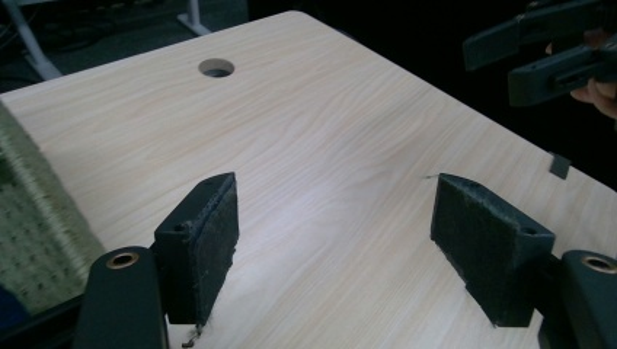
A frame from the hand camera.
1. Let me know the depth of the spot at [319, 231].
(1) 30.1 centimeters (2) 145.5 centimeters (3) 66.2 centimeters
1
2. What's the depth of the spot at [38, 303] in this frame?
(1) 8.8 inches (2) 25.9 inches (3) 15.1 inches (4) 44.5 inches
1
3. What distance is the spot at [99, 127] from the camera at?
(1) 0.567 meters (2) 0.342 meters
2
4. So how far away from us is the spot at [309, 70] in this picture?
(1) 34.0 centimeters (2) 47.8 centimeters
2
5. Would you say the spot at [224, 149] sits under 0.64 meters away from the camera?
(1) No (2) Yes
2
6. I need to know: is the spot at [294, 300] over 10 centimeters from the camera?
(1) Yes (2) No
1
